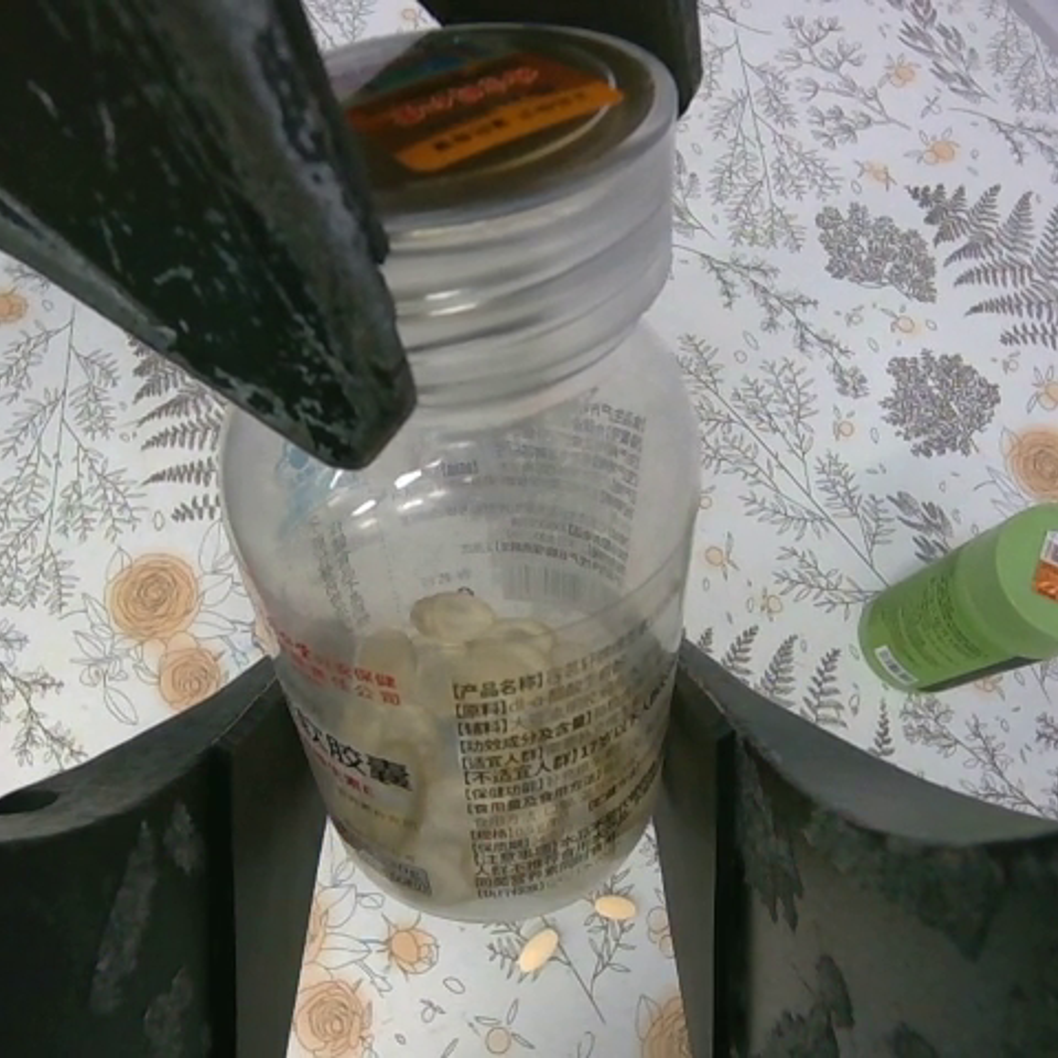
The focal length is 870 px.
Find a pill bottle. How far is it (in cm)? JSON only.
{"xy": [1045, 585], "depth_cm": 28.5}
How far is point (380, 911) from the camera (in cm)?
34.2
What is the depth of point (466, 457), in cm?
7.2
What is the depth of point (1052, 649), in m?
0.288
